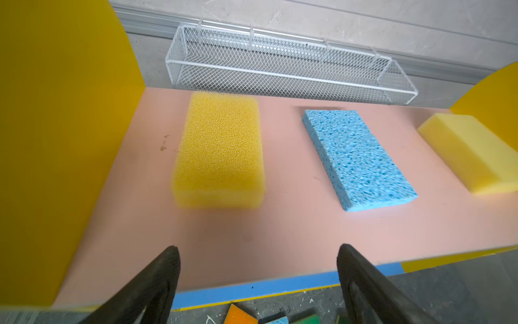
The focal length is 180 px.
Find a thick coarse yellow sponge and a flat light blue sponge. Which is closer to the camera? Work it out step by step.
Thick coarse yellow sponge: at (218, 148), depth ≈ 15.4 cm
Flat light blue sponge: at (356, 160), depth ≈ 18.6 cm
Comparison: 15.4 < 18.6
Answer: thick coarse yellow sponge
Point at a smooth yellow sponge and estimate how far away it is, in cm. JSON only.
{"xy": [471, 157], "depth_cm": 20.4}
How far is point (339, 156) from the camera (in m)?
0.185
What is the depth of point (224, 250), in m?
0.132
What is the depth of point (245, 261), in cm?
13.0
